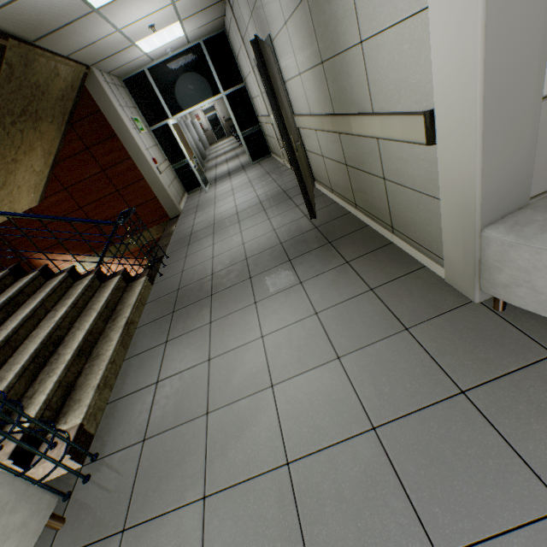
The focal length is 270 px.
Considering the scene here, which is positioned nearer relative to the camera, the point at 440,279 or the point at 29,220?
the point at 440,279

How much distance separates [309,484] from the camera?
4.49ft

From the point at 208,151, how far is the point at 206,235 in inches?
620

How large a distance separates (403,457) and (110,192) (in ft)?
24.6

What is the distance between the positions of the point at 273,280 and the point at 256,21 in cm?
395

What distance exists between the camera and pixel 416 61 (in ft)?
4.80

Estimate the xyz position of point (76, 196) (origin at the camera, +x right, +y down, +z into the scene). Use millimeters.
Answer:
(-4671, -1834, 6484)

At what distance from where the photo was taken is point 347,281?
248 centimetres

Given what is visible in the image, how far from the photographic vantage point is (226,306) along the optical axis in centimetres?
290

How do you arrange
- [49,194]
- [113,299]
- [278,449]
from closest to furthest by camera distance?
1. [278,449]
2. [113,299]
3. [49,194]

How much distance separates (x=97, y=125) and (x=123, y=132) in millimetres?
511

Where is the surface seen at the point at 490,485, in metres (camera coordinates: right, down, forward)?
(0.89, 0.88, 1.13)

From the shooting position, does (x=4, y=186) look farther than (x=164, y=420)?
Yes

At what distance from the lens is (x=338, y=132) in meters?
2.73

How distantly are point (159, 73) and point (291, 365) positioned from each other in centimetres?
849

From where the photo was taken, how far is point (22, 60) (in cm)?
367

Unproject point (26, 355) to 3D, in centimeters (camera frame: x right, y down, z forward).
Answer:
(-229, 77, 254)

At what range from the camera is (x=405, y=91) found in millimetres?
1646

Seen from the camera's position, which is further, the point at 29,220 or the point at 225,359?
the point at 29,220

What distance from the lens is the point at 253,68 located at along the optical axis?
18.9 feet

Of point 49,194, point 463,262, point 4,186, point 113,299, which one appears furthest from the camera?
point 49,194

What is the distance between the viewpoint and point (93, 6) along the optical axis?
11.7 ft

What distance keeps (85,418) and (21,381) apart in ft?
2.63
